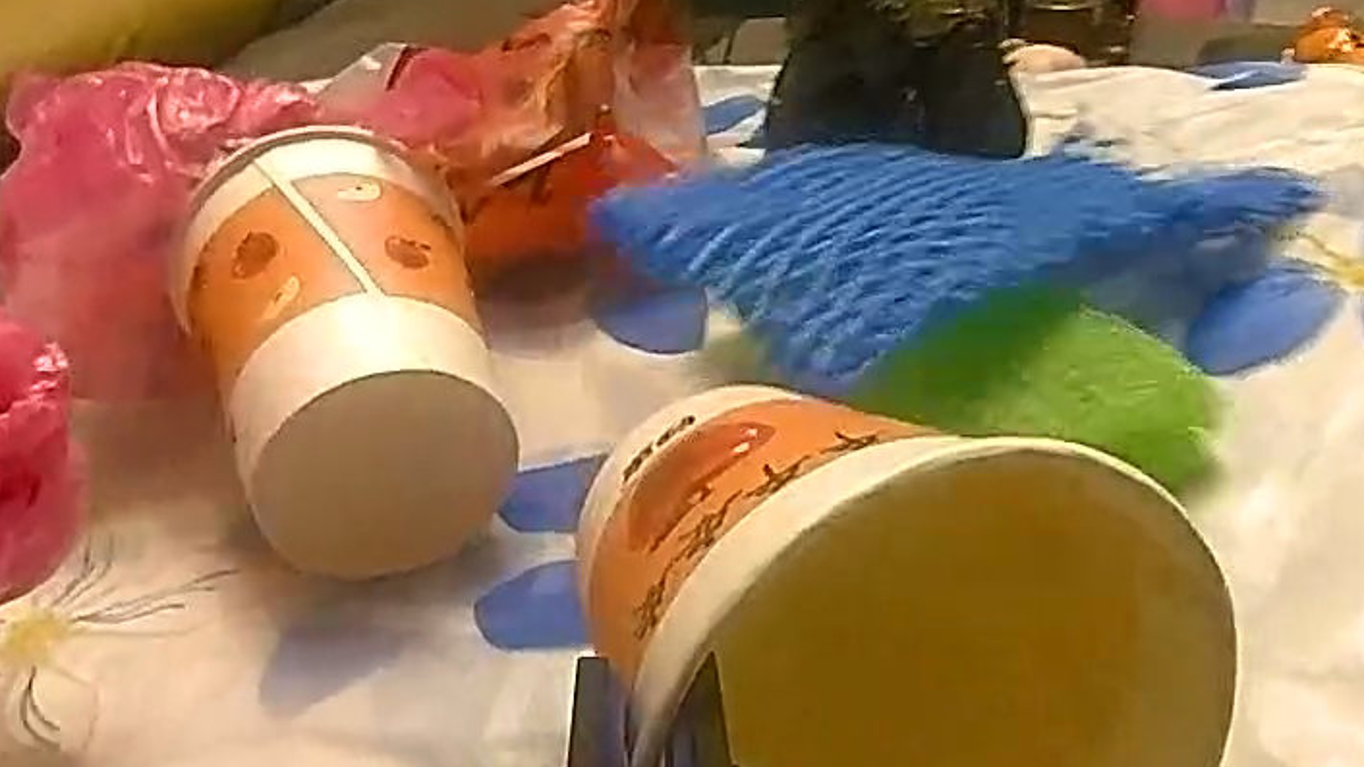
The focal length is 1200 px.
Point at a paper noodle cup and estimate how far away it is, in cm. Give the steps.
Position in the image: (319, 255)
Edge pixels: (218, 385), (473, 316)
Size in pixels = √((473 − 218)² + (385 − 316)²) = 264 px
Physical size ≈ 5.2 cm
Distance from the camera = focal length × physical size ÷ size in pixels = 1200 × 5.2 ÷ 264 = 23.6 cm
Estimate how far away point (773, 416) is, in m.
0.142
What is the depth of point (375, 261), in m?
0.228
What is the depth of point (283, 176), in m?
0.245
